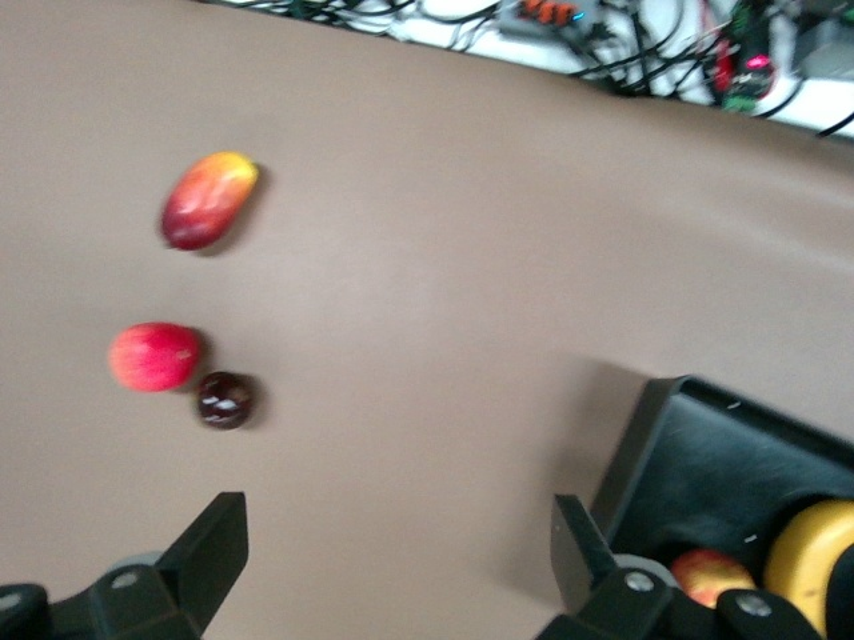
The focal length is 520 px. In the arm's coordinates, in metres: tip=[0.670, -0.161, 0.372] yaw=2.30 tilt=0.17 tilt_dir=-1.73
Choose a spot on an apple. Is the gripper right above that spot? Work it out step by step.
Apple: at (152, 356)
Where the gripper would land: (462, 401)
Gap right in the picture: about -0.300 m
Gap up in the picture: about 0.055 m
Picture right, in the arm's axes = (cos(yaw), sin(yaw)) = (cos(2.30), sin(2.30)) = (-0.666, 0.746)
Picture up, in the arm's axes = (-sin(yaw), cos(yaw)) = (-0.746, -0.666)
Move = gap right * picture right + gap up * picture up = -0.300 * (-0.666, 0.746) + 0.055 * (-0.746, -0.666) = (0.159, -0.260) m
Target = tip + move = (0.670, -0.161) + (0.159, -0.260) = (0.829, -0.421) m
Length of the move = sqrt(0.159^2 + (-0.260)^2) = 0.305 m
Lined up (within 0.02 m)? 0.305 >= 0.02, so no
